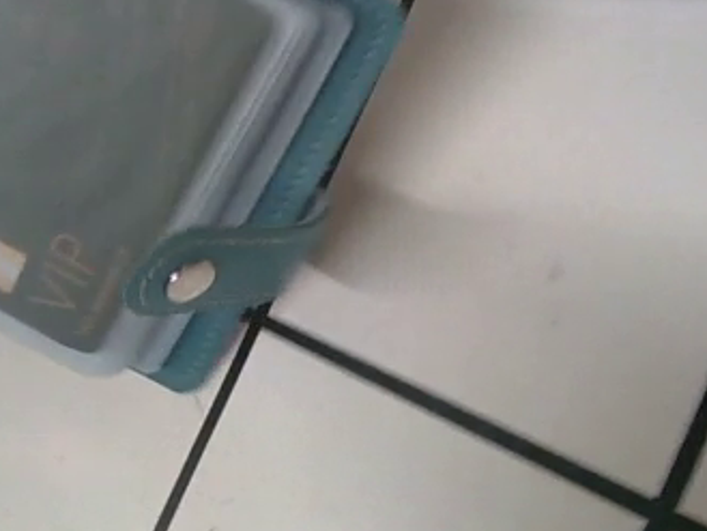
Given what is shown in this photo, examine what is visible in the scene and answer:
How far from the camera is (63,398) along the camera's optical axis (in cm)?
23.1

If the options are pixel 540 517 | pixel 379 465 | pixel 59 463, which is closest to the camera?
pixel 540 517

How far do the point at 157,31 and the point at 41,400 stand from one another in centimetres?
12.5

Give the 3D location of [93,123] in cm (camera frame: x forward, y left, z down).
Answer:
(16.3, 5.0, -2.7)

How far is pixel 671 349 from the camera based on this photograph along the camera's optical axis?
14.9 centimetres

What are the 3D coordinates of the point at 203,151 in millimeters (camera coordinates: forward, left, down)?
(161, 29, -22)

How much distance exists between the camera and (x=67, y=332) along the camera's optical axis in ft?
0.587

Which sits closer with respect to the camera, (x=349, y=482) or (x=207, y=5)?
(x=207, y=5)

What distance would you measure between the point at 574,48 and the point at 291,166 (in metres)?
0.065

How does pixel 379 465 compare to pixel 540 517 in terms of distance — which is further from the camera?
pixel 379 465

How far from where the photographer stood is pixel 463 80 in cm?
19.1

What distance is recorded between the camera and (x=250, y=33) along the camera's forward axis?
0.153 m

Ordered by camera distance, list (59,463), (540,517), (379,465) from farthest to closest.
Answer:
(59,463)
(379,465)
(540,517)

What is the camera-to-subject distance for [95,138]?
0.164 m

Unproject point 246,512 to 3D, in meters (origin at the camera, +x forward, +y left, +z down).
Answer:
(0.185, 0.024, 0.055)

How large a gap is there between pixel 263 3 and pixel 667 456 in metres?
0.105

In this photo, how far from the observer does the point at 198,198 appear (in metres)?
0.164

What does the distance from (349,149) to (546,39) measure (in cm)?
5.1

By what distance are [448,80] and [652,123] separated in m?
0.049

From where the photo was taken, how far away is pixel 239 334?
0.203m

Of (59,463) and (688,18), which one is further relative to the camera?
(59,463)

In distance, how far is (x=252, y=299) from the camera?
7.25 inches

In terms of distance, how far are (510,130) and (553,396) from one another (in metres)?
0.058
